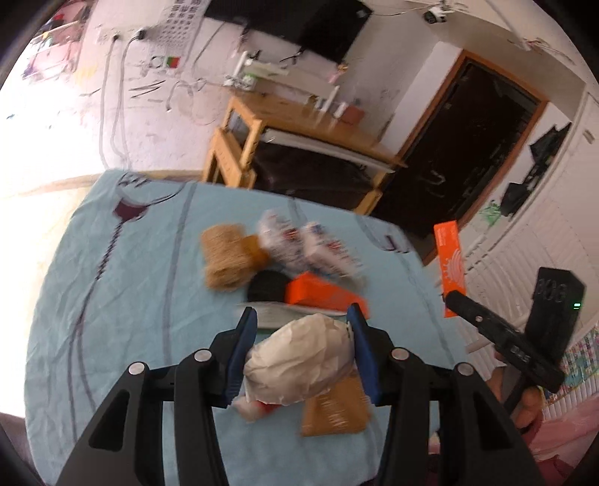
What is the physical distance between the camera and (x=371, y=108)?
163.7 centimetres

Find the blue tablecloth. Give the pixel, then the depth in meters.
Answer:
(112, 317), 0.139 meters

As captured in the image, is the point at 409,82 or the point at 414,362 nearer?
the point at 414,362

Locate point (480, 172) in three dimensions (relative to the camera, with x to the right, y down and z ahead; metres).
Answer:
(1.949, -0.897, 1.811)

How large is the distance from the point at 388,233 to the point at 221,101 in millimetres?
1301

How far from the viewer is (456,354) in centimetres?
28.8

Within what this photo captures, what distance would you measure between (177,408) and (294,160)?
1.276 meters

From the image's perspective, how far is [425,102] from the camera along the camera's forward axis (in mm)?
1489

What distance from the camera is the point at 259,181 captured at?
1055 mm

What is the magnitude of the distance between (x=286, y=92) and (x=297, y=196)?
2.609 feet

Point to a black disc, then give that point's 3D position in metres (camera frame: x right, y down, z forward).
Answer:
(268, 286), at (-0.032, 0.031, 0.223)

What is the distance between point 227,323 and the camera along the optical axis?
0.625 feet

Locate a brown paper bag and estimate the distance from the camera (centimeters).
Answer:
(335, 411), 15.3 centimeters

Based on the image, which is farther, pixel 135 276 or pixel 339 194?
pixel 339 194

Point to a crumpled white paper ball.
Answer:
(300, 365)

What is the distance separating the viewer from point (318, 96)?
135.0 cm

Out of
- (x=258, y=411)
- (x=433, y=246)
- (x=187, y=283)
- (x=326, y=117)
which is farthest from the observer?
(x=433, y=246)

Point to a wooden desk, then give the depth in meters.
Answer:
(300, 123), 0.872 meters

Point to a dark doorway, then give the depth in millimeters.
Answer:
[467, 156], 1717 millimeters

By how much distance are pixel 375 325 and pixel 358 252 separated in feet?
0.411

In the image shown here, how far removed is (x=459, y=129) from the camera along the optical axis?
1.549m

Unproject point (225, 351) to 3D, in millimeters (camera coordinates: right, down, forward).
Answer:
(-29, 38, 81)

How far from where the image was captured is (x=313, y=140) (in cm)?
97.5
